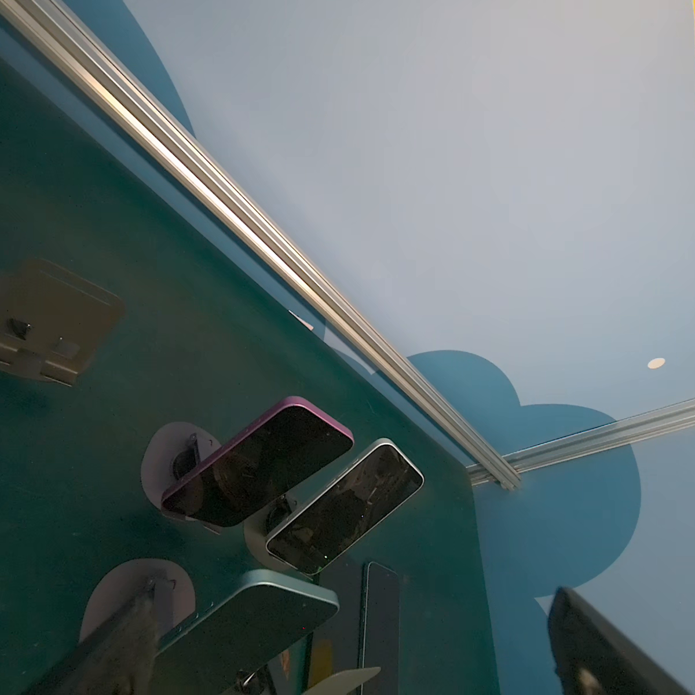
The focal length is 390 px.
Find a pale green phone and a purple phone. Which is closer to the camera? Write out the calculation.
Pale green phone: pixel (346, 506), depth ~ 33.9 cm
Purple phone: pixel (263, 469), depth ~ 28.1 cm
Comparison: 28.1 < 33.9
Closer to the camera: purple phone
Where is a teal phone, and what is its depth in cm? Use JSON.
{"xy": [263, 607], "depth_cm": 19.9}
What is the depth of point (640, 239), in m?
0.468
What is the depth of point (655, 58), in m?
0.335
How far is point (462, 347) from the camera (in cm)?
62.8
